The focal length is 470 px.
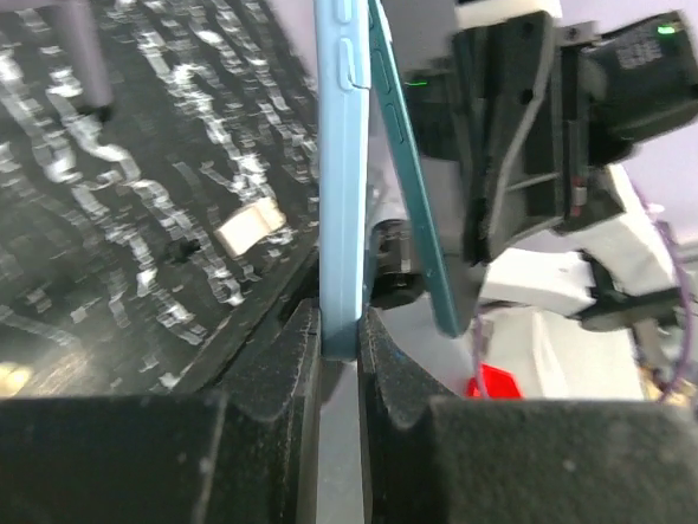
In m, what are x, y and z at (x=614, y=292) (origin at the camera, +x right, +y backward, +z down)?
(0.294, -0.511, 0.034)

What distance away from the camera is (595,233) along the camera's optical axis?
401 millimetres

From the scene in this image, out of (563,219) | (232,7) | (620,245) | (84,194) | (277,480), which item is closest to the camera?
(277,480)

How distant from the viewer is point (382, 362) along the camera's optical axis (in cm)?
9.5

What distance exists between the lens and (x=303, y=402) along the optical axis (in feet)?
0.249

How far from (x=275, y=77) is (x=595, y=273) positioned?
462mm

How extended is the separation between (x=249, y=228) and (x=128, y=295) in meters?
0.138

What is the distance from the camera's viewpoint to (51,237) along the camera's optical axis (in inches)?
12.41

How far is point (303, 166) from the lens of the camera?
60.5cm

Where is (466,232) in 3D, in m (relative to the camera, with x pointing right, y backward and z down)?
(0.047, -0.187, -0.012)

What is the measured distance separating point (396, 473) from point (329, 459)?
48.4 centimetres

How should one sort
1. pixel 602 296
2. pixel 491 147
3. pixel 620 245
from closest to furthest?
pixel 491 147, pixel 620 245, pixel 602 296

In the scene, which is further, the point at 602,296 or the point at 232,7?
the point at 232,7

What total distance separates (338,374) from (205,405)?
0.532 m

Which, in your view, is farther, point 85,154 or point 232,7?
point 232,7

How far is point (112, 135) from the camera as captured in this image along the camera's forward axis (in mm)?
376

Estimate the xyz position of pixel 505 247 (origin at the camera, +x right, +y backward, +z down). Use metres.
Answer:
(0.069, -0.203, -0.006)

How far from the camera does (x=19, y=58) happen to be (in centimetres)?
32.8

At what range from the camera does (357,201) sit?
11.3 cm

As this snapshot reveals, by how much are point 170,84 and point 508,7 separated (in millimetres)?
332

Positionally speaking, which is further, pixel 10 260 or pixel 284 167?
pixel 284 167

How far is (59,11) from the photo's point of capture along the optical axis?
0.236 m

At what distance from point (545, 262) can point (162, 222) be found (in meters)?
0.405
